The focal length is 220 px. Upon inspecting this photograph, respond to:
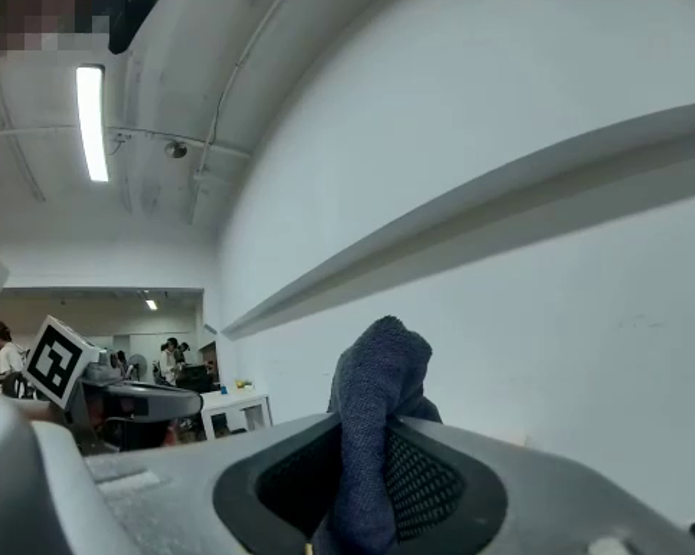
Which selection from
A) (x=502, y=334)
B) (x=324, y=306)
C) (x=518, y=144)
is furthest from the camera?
(x=324, y=306)

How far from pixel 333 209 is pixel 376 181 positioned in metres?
0.23

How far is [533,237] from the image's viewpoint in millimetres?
461

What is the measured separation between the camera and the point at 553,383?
0.37 m

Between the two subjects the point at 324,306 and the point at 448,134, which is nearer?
the point at 448,134

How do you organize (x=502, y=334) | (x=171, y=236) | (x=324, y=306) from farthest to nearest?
1. (x=171, y=236)
2. (x=324, y=306)
3. (x=502, y=334)

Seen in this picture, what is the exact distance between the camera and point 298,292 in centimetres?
129.1

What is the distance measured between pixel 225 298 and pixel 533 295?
2800 millimetres

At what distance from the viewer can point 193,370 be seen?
8.005 feet

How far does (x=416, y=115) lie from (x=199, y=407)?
836 millimetres

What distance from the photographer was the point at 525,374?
43.2cm

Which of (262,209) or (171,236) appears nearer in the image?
(262,209)

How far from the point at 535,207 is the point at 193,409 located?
0.79m

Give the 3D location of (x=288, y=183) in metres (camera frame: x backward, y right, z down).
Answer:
(-1.224, -0.341, -0.546)

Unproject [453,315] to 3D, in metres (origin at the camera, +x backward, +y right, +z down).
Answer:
(-0.615, 0.328, 0.112)

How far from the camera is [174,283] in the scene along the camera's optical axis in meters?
2.67

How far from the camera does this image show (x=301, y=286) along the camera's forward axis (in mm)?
1184

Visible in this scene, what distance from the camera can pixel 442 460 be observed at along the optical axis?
53 millimetres

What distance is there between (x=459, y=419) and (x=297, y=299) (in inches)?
43.38

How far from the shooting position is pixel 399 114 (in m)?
0.64

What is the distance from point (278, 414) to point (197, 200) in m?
2.71

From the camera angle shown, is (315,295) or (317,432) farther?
(315,295)

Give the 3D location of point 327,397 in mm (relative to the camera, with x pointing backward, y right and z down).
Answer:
(-1080, -120, 654)
